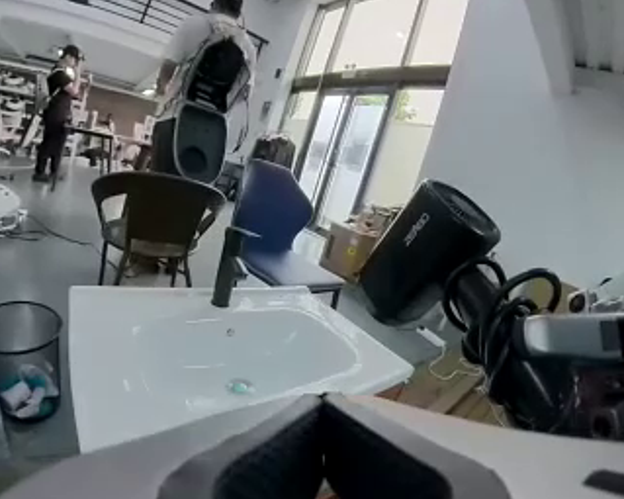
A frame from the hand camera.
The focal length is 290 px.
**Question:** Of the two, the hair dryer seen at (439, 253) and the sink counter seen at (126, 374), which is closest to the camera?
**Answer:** the hair dryer

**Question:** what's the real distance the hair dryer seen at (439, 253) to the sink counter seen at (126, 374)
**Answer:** 0.43 m

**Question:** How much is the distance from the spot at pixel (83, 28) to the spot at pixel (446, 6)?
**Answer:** 5.76 m

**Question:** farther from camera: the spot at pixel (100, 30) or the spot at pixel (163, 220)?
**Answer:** the spot at pixel (100, 30)

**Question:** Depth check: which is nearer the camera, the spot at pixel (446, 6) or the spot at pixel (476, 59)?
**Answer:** the spot at pixel (476, 59)

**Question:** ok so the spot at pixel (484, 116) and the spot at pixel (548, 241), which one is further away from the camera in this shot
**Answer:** the spot at pixel (484, 116)

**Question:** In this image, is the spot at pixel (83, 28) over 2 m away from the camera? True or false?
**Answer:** true

